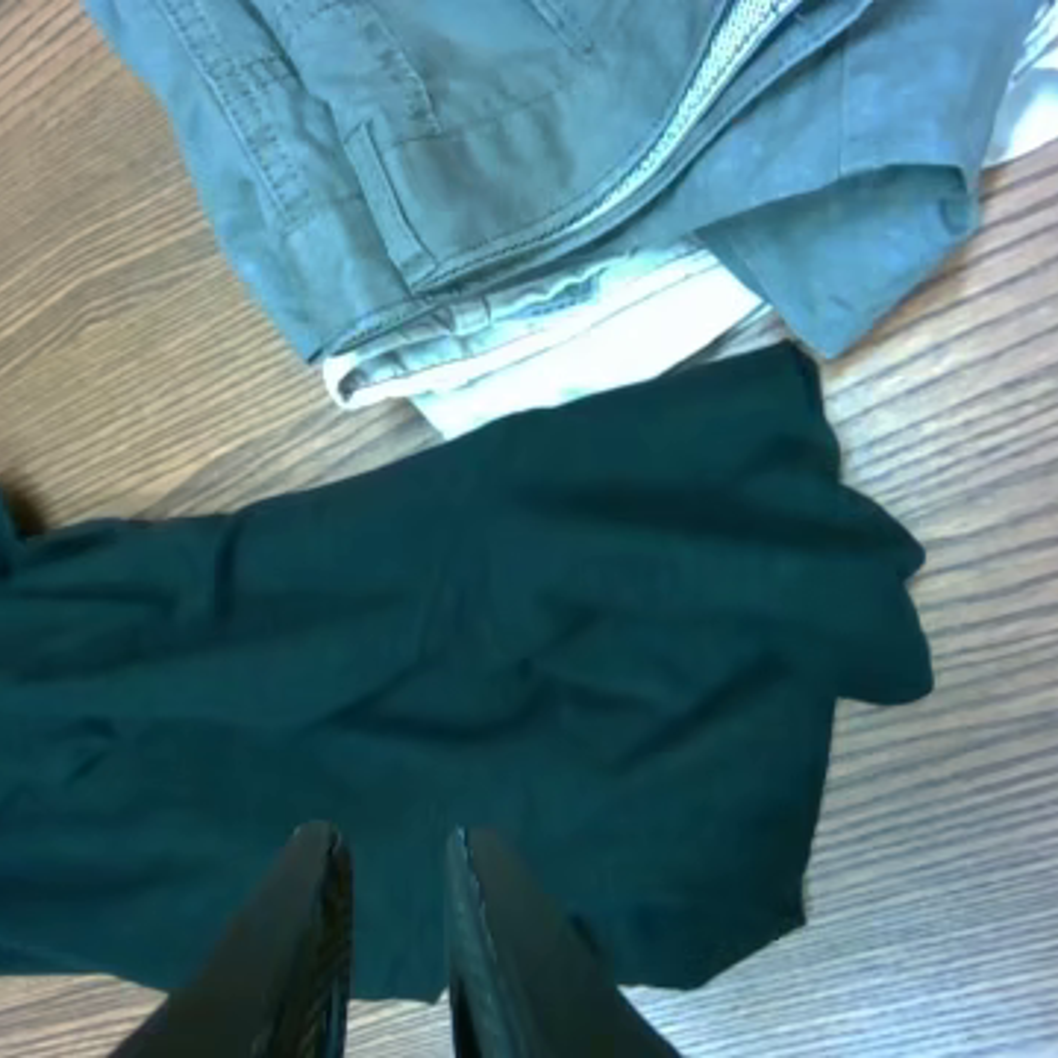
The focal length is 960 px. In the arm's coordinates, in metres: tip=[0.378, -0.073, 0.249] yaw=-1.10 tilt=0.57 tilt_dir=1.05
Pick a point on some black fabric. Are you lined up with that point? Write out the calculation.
Black fabric: pixel (530, 636)
Spot straight below the gripper: (635, 655)
Gap right in the image ≈ -0.036 m
Gap up in the image ≈ 0.006 m
Image right, in the arm's axes = (cos(yaw), sin(yaw)) = (cos(-1.10), sin(-1.10)) = (0.454, -0.891)
Image up, in the arm's axes = (-sin(yaw), cos(yaw)) = (0.891, 0.454)
Move = gap right × image right + gap up × image up = -0.036 × (0.454, -0.891) + 0.006 × (0.891, 0.454) = (-0.011, 0.035) m
New position = tip + move = (0.378, -0.073) + (-0.011, 0.035) = (0.367, -0.038) m
Distance to move = √((-0.011)² + 0.035²) = 0.037 m
Lined up (within 0.02 m)? 0.037 ≥ 0.02, so no
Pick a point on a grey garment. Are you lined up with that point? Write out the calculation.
Grey garment: pixel (418, 133)
Spot straight below the gripper: (635, 655)
Gap right in the image ≈ -0.049 m
Gap up in the image ≈ 0.152 m
Image right, in the arm's axes = (cos(yaw), sin(yaw)) = (cos(-1.10), sin(-1.10)) = (0.454, -0.891)
Image up, in the arm's axes = (-sin(yaw), cos(yaw)) = (0.891, 0.454)
Move = gap right × image right + gap up × image up = -0.049 × (0.454, -0.891) + 0.152 × (0.891, 0.454) = (0.113, 0.113) m
New position = tip + move = (0.378, -0.073) + (0.113, 0.113) = (0.491, 0.040) m
Distance to move = √(0.113² + 0.113²) = 0.160 m
Lined up (within 0.02 m)? 0.160 ≥ 0.02, so no
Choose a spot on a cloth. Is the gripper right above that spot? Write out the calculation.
Cloth: pixel (659, 304)
Spot straight below the gripper: (635, 655)
Gap right in the image ≈ 0.010 m
Gap up in the image ≈ 0.117 m
Image right, in the arm's axes = (cos(yaw), sin(yaw)) = (cos(-1.10), sin(-1.10)) = (0.454, -0.891)
Image up, in the arm's axes = (-sin(yaw), cos(yaw)) = (0.891, 0.454)
Move = gap right × image right + gap up × image up = 0.010 × (0.454, -0.891) + 0.117 × (0.891, 0.454) = (0.109, 0.044) m
New position = tip + move = (0.378, -0.073) + (0.109, 0.044) = (0.487, -0.029) m
Distance to move = √(0.109² + 0.044²) = 0.118 m
Lined up (within 0.02 m)? 0.118 ≥ 0.02, so no
